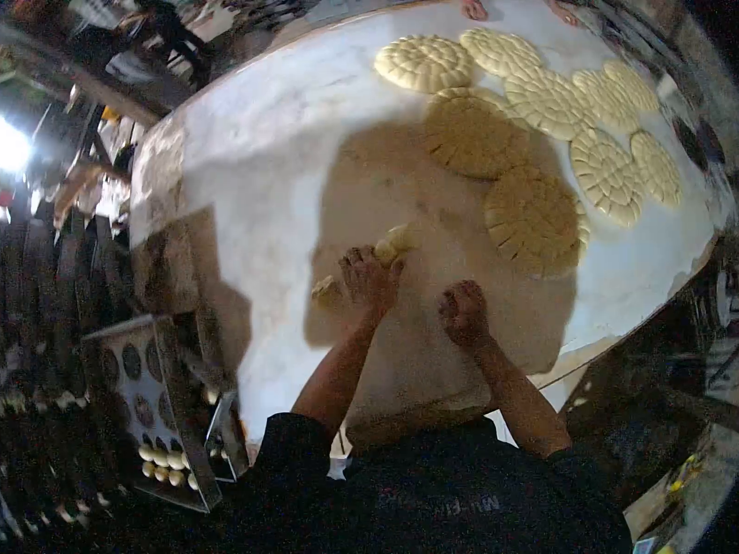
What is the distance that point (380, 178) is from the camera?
57.5cm

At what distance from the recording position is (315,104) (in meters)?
0.64

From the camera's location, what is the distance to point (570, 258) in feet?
1.57

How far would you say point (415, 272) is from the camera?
20.57 inches

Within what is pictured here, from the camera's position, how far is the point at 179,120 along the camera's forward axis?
74.5 centimetres

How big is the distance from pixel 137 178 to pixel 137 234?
253 mm

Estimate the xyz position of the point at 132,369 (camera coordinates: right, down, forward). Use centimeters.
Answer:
(-55.5, 21.9, 46.9)

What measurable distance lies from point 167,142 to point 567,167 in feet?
3.97

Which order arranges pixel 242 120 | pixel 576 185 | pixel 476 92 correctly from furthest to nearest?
1. pixel 242 120
2. pixel 476 92
3. pixel 576 185

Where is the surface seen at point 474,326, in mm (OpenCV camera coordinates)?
(197, 91, 499)

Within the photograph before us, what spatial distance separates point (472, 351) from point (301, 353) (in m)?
0.34

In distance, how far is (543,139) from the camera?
0.52 metres

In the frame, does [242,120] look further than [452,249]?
Yes

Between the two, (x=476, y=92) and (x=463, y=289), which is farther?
(x=476, y=92)

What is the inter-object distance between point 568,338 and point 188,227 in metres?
0.96

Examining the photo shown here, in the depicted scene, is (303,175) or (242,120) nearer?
(303,175)

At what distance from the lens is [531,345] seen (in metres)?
0.49

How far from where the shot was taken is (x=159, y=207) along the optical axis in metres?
0.68

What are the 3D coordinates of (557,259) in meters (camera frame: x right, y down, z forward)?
(0.382, -0.036, 0.482)

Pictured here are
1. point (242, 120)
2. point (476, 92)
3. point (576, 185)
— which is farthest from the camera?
point (242, 120)

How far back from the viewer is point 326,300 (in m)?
0.55

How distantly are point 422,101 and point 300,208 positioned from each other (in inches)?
15.34

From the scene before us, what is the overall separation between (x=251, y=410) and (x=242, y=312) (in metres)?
0.23
